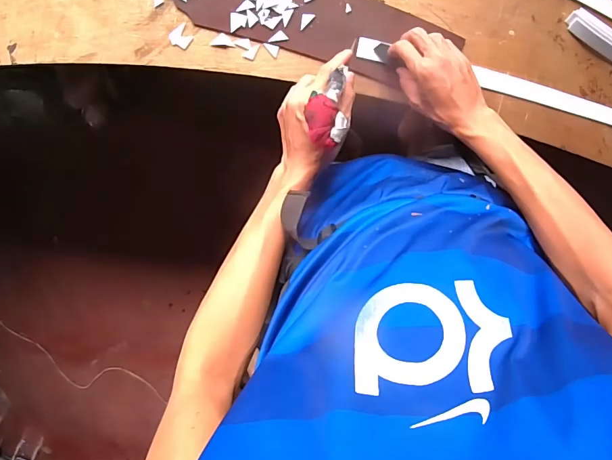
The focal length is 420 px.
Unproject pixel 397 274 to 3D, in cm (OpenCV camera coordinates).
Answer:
(6.5, 3.1, 28.9)

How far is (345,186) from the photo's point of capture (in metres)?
0.476

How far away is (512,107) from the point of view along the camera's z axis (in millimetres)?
501

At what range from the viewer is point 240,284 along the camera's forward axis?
396mm

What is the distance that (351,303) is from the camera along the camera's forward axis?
28.5 cm

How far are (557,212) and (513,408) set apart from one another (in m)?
0.219

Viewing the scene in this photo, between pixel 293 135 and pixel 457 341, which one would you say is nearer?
pixel 457 341

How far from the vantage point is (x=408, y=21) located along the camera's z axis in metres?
0.467

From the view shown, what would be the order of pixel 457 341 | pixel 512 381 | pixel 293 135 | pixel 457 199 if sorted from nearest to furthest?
pixel 512 381 < pixel 457 341 < pixel 457 199 < pixel 293 135

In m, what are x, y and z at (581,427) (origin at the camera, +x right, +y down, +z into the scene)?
(0.139, 0.100, 0.160)

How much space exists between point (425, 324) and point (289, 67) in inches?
15.07

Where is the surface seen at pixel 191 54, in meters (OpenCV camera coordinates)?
(-0.155, -0.231, 0.502)

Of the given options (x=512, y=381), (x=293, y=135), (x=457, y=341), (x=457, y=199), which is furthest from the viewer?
(x=293, y=135)

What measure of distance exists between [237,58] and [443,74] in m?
0.259

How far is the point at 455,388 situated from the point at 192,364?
0.763 ft

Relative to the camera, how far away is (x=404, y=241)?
317mm

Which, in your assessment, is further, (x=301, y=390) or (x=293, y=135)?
(x=293, y=135)

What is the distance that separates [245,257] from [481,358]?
0.817 ft

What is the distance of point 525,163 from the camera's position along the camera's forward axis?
1.208 ft

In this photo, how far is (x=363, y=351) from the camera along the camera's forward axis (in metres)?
0.249

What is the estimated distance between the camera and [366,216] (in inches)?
14.21

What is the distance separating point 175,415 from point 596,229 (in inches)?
15.49
